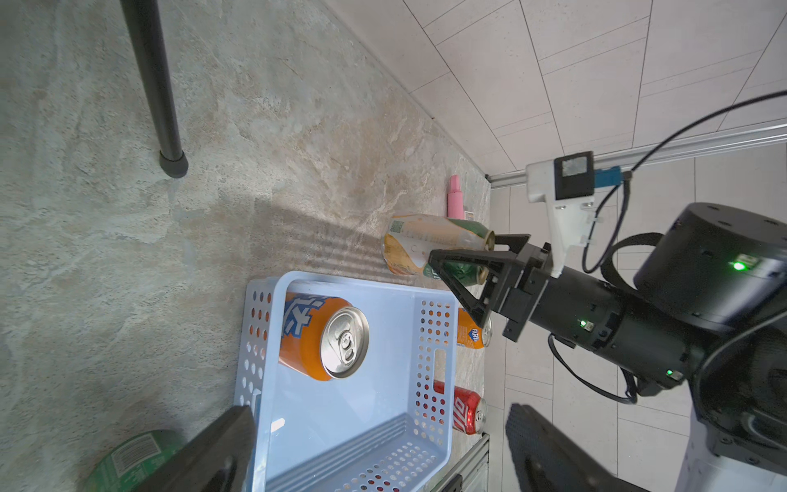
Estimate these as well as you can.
(1) Suppose you tipped the photo onto its side so its top edge faced right. Which of the bright green can near (x=132, y=462) or the orange can near (x=326, y=326) would sit nearer the left edge?
Solution: the bright green can
(2) Plotting raw top-origin pixel (x, y) centers on a standard y-up chart, which point sits nearer the chart's bottom, the orange can near (x=326, y=326) or the bright green can near (x=132, y=462)?
Solution: the orange can
(3) If a robot asked for the item further left, in the camera's view, chose wrongly, which did it take, the orange can near (x=326, y=326) or the bright green can near (x=132, y=462)?
Solution: the orange can
(4) Splitting the picture with one vertical line so the bright green can near (x=132, y=462) and the orange can near (x=326, y=326) land on different sides, which side gets the orange can near (x=326, y=326): left or right?
Solution: right
